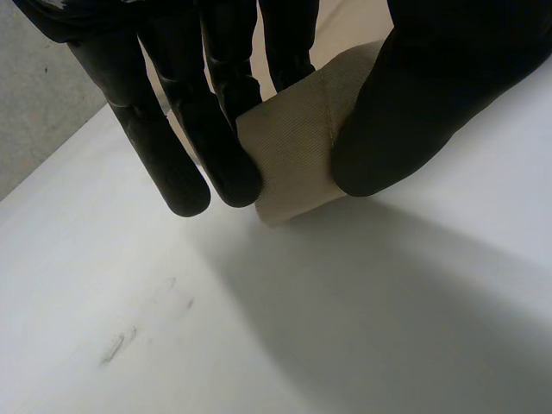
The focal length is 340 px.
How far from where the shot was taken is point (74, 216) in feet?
1.129

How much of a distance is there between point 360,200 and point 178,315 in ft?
0.360

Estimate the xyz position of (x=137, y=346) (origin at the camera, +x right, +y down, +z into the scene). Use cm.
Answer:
(-7.3, 7.2, 17.6)

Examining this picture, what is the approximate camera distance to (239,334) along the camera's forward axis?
148 millimetres

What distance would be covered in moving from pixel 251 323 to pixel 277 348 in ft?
0.062

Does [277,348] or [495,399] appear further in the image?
[277,348]

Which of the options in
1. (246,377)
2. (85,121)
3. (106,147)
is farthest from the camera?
(85,121)

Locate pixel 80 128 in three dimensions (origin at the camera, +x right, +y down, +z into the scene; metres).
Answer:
(-0.367, -0.153, 0.628)

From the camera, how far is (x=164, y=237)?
23.0 cm

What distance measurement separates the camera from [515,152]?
0.139 m

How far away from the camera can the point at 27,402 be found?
193mm

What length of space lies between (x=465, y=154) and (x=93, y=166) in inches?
16.48

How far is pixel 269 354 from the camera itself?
0.135 m

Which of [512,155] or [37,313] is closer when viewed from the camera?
[512,155]

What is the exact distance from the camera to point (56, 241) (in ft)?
1.076

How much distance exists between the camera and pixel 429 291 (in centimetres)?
12.1

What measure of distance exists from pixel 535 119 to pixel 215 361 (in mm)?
173

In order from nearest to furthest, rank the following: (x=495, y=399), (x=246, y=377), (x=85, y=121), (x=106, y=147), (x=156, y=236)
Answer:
1. (x=495, y=399)
2. (x=246, y=377)
3. (x=156, y=236)
4. (x=106, y=147)
5. (x=85, y=121)

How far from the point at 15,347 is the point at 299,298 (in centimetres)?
22.5

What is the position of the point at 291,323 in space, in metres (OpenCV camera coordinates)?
(0.006, 0.047, 0.139)

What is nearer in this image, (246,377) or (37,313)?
(246,377)

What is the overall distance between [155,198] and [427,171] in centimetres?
20.5

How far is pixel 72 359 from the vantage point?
19.7 cm
